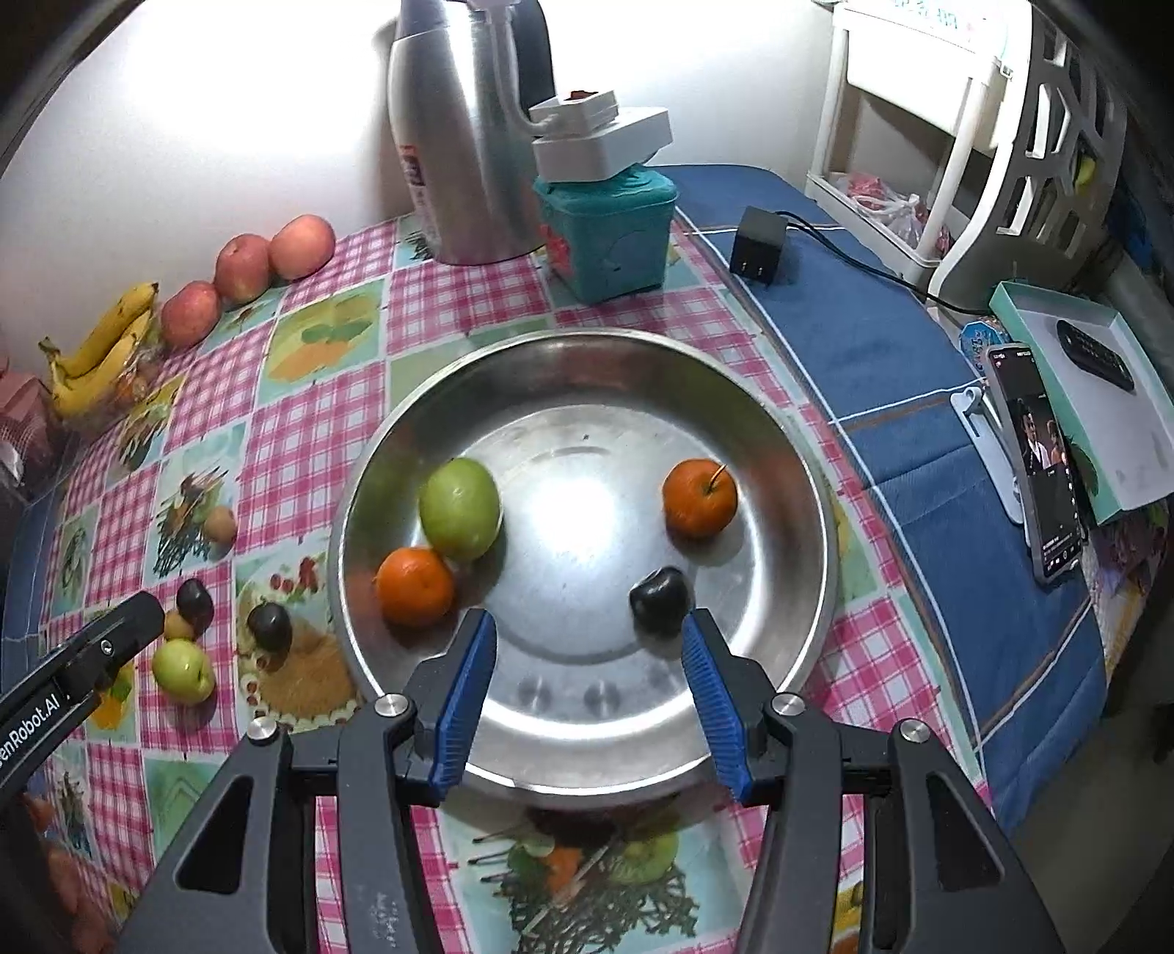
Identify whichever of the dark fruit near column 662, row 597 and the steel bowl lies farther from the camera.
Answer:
the steel bowl
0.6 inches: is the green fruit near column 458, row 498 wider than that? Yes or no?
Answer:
yes
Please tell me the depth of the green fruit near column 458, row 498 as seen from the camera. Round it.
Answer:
7 inches
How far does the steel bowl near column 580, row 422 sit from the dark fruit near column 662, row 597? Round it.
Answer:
4 inches
